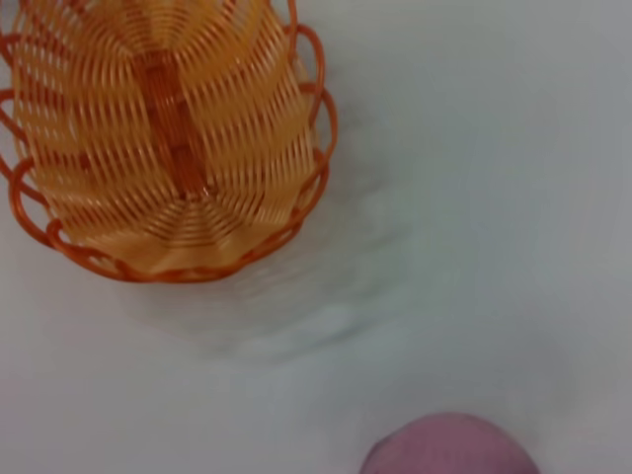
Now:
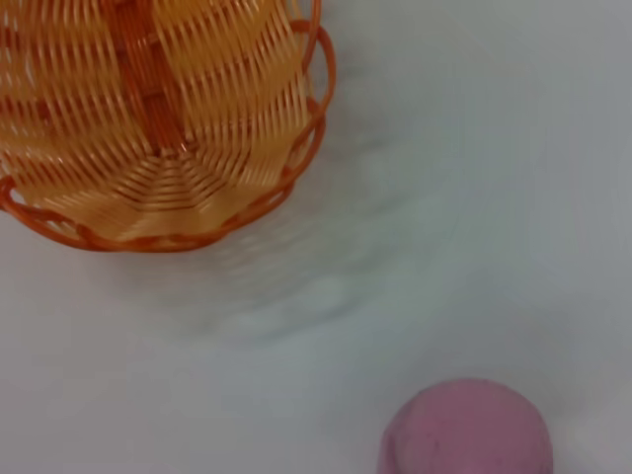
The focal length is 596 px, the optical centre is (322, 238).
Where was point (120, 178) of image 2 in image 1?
[151, 219]
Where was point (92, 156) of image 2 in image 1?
[126, 200]
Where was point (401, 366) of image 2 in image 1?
[400, 386]
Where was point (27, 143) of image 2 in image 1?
[71, 190]
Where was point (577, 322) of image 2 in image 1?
[560, 345]
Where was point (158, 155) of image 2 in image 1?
[184, 198]
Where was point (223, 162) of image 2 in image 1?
[240, 204]
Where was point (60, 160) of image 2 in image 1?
[99, 204]
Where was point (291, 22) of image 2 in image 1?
[299, 84]
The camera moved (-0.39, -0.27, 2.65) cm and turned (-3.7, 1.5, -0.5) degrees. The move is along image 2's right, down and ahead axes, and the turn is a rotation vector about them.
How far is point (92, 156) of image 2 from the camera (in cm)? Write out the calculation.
Match in image 1: (126, 200)
Lens distortion: small
Corrected for the turn = (126, 200) rotated by (3.7, -1.5, 0.5) degrees = (108, 159)
Shift in x = 108 - 92 = 16 px
Pixels from centre = 108 - 322 = -214 px
Depth = (focal length * move right - pixels from centre * move ahead) / shift = (596 * (-0.39) - (-214) * 2.65) / 16 = (-232.44 - (-567.1)) / 16 = 334.66 / 16 = 20.9 cm
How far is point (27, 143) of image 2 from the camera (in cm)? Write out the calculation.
Match in image 1: (71, 190)
Lens distortion: small
Corrected for the turn = (71, 190) rotated by (3.7, -1.5, 0.5) degrees = (51, 148)
Shift in x = 51 - 27 = 24 px
Pixels from centre = 51 - 322 = -271 px
Depth = (focal length * move right - pixels from centre * move ahead) / shift = (596 * (-0.39) - (-271) * 2.65) / 24 = (-232.44 - (-718.15)) / 24 = 485.71 / 24 = 20.2 cm
